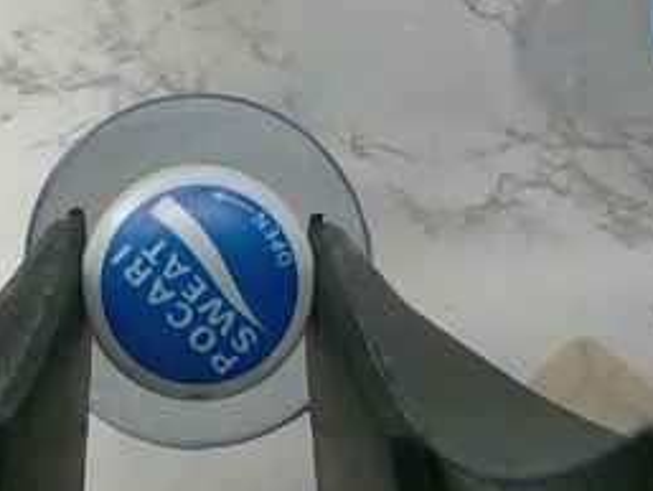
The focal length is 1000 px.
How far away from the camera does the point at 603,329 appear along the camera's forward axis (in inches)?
15.00

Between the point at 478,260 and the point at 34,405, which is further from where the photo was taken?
the point at 478,260

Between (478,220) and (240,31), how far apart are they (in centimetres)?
10.9

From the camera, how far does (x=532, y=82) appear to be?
363 mm

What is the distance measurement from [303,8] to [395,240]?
3.46 inches

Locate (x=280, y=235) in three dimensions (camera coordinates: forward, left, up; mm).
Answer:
(126, 6, 1)

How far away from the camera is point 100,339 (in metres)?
0.127

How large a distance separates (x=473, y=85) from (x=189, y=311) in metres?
0.253

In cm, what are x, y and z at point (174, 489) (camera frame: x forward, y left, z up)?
(35.3, 5.3, -8.4)

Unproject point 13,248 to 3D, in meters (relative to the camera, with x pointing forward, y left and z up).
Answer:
(0.331, 0.106, -0.001)

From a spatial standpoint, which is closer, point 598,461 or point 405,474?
point 598,461

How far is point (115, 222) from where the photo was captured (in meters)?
0.124

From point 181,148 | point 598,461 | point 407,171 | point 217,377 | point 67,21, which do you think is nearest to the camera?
point 598,461

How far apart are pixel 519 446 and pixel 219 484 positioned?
295 millimetres

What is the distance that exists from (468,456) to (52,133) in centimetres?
28.2

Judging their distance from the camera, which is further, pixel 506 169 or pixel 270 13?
pixel 506 169

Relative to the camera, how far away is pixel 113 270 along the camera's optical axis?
124 mm

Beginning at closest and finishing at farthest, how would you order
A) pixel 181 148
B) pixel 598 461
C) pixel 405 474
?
pixel 598 461 < pixel 405 474 < pixel 181 148

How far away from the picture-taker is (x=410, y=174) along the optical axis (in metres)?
0.358

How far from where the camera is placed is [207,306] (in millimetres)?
125

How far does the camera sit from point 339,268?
0.124m

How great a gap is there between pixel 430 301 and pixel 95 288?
24.9 cm

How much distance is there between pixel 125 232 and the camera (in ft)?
0.406
